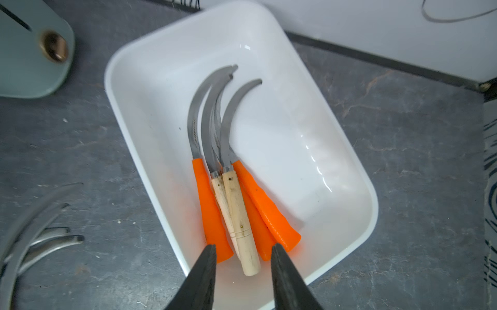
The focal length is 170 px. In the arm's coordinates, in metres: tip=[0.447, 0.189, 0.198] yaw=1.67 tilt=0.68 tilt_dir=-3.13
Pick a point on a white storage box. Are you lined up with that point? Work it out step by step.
White storage box: at (295, 160)
Spot straight below the gripper: (237, 219)
Gap right in the image: about 0.098 m
Gap up in the image: about 0.082 m
Image right, in the arm's axes = (cos(yaw), sin(yaw)) = (cos(1.67), sin(1.67)) = (-0.099, 0.995)
Image up, in the arm's axes = (-sin(yaw), cos(yaw)) = (-0.995, -0.099)
Move = gap right * image right + gap up * image up = 0.098 * (-0.099, 0.995) + 0.082 * (-0.995, -0.099) = (-0.091, 0.089) m
Goal = tip + move = (0.447, 0.189) + (-0.091, 0.089) = (0.356, 0.278) m
Length of the move = sqrt((-0.091)^2 + 0.089^2) = 0.127 m
Lined up (within 0.02 m)? 0.127 >= 0.02, so no
